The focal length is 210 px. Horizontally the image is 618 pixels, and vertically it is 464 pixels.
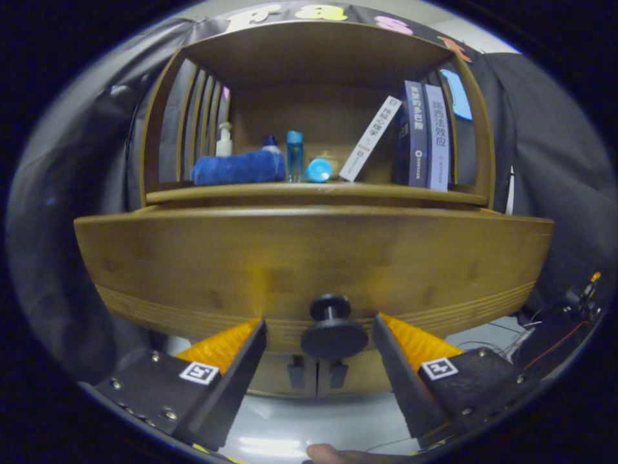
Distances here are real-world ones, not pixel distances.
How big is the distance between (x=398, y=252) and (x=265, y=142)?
0.50 metres

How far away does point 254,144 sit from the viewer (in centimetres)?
55.2

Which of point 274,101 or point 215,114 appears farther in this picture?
point 274,101

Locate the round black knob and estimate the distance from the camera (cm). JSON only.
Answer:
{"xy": [333, 330], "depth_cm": 11.3}

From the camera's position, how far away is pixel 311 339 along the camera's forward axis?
0.12m

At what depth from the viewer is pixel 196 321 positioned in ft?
0.49

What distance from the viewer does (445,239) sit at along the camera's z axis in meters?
0.13

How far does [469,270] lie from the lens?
0.14 meters

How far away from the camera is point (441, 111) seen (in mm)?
265

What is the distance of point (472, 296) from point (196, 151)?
54.0cm

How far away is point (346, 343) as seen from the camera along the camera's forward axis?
116mm

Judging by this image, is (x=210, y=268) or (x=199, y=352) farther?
(x=210, y=268)

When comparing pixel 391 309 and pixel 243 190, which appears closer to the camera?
pixel 391 309

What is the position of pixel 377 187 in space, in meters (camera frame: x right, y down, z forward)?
(0.084, -0.063, 0.245)

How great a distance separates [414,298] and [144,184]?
1.224ft

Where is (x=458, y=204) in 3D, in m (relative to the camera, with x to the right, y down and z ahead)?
(0.219, -0.049, 0.253)

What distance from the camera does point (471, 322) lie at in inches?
5.73

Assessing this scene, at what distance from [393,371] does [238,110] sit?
2.373 feet
